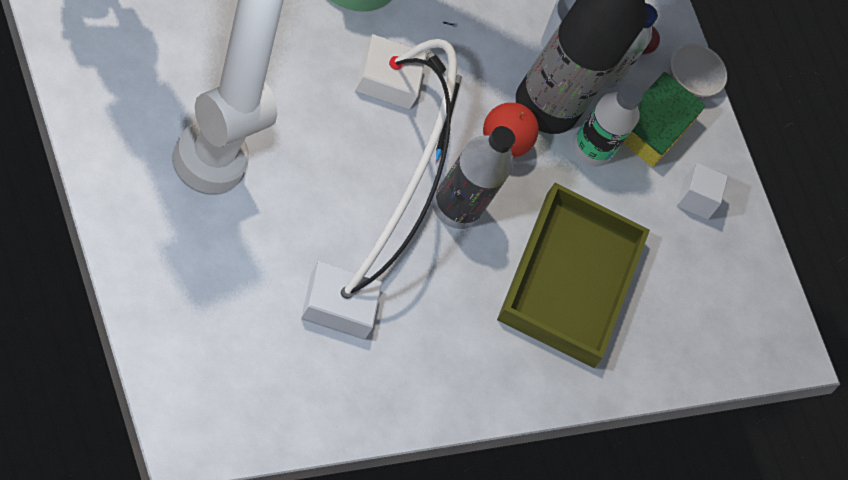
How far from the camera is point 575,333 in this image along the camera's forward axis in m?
4.07

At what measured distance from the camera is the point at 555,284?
4.09m

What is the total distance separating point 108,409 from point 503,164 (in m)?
0.83

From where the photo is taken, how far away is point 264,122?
12.815 feet

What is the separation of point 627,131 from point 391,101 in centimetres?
29.9

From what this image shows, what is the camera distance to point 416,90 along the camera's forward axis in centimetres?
412.6

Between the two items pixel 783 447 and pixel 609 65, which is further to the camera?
pixel 783 447

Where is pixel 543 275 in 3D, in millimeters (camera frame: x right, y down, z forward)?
(149, 44, 4095)

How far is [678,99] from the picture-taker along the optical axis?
4.26 meters

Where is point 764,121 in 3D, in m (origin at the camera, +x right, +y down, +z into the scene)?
(0.533, -0.186, 5.159)

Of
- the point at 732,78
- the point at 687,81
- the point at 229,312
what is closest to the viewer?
the point at 229,312

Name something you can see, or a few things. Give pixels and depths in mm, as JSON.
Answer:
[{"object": "bowl", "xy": [698, 69], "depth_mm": 4335}, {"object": "bottle", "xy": [608, 126], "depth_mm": 4132}]

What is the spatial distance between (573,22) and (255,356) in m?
0.57

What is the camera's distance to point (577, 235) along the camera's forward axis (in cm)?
414.2

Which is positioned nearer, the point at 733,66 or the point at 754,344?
the point at 754,344

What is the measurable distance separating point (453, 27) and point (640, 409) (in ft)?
1.86

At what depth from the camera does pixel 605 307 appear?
4.10 meters

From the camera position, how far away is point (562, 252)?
4122 mm
